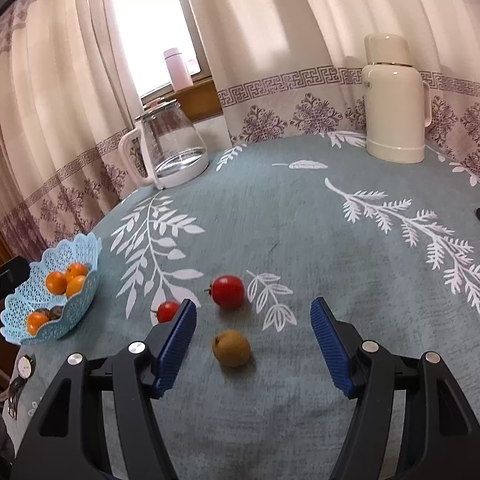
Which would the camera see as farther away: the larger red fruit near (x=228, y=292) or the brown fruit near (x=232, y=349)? larger red fruit
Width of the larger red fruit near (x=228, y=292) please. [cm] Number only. 3.0
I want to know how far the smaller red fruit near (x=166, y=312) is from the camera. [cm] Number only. 17.9
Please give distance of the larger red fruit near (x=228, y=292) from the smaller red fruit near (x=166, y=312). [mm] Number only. 57
